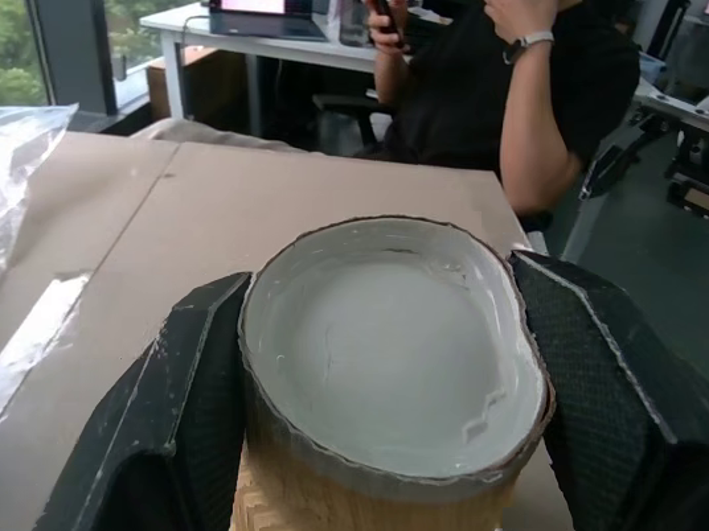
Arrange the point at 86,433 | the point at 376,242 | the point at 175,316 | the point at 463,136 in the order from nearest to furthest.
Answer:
1. the point at 86,433
2. the point at 175,316
3. the point at 376,242
4. the point at 463,136

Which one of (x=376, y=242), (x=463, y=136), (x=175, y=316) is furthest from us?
(x=463, y=136)

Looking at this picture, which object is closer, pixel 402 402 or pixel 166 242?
pixel 402 402

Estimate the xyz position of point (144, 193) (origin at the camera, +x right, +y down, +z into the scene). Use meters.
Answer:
(-0.214, -0.074, 0.525)

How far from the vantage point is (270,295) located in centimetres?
9.3

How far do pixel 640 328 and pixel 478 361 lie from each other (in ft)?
0.086

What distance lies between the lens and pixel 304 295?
0.096 meters

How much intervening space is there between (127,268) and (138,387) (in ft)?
1.290

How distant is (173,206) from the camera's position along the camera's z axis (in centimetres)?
51.3

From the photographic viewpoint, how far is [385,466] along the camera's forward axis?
0.234 feet

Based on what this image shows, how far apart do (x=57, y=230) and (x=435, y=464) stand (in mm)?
476

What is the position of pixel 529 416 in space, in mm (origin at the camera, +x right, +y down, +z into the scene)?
(25, 22, 77)

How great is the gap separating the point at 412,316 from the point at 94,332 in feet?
1.087

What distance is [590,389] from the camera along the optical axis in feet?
0.235

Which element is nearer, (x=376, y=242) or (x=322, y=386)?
(x=322, y=386)

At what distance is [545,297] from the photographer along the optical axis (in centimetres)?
9.0

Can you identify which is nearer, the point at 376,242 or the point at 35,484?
the point at 376,242

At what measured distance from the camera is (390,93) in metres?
1.182

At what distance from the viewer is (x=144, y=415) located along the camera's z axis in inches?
2.41

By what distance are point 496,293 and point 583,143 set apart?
83.2cm

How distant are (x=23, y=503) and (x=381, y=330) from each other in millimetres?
262

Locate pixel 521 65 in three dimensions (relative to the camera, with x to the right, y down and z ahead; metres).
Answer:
(0.257, -0.308, 0.805)

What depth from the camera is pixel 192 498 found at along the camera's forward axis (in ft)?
0.210
